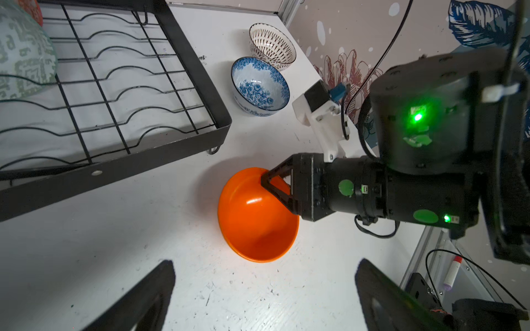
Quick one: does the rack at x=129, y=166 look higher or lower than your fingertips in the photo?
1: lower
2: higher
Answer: 2
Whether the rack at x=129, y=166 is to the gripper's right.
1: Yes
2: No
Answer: 2
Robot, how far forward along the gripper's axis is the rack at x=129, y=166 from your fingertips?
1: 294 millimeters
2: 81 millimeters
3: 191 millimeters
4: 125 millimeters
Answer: 4
